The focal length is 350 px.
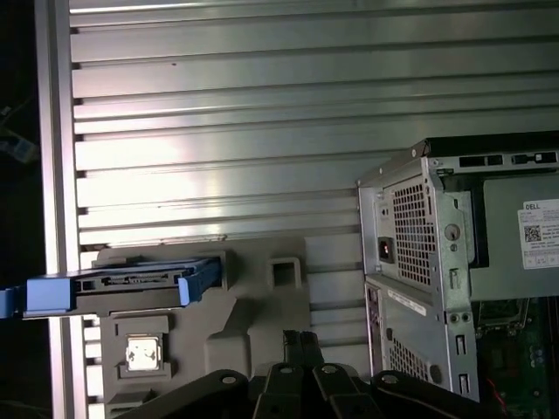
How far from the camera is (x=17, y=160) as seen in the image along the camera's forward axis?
1175mm

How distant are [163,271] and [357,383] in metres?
0.15

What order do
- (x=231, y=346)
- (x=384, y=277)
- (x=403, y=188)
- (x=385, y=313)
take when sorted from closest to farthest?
(x=231, y=346), (x=403, y=188), (x=385, y=313), (x=384, y=277)

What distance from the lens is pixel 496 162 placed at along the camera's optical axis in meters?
0.21

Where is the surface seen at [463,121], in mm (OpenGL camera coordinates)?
(204, 103, -380)

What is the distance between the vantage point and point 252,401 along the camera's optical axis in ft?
0.34

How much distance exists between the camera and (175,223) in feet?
1.21

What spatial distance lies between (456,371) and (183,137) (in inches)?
12.64

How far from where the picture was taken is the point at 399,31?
15.06 inches

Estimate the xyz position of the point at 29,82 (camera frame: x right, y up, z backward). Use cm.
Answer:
(-87.2, 45.9, -118.9)

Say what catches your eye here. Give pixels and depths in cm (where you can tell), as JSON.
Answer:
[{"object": "disk", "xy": [123, 283], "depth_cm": 21.4}, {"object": "grey holder", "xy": [219, 324]}]

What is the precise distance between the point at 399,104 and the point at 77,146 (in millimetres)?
354

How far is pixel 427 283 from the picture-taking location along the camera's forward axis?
0.23 m

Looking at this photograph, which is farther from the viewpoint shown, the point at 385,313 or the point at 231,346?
the point at 385,313

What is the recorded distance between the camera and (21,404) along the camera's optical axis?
45.78 inches

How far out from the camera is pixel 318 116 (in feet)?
1.24

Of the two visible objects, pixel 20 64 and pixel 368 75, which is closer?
pixel 368 75

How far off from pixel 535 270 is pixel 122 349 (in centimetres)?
36.2
